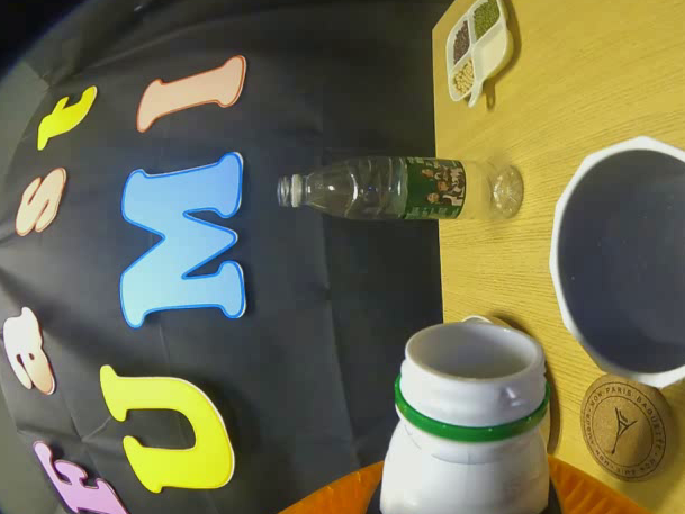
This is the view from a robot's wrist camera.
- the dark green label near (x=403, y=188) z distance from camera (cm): 33.5
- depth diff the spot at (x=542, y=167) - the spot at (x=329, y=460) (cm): -30.0
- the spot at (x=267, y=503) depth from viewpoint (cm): 58.7
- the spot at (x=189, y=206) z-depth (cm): 72.6
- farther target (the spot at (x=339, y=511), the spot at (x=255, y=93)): spot at (x=255, y=93)
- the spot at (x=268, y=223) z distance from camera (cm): 71.6
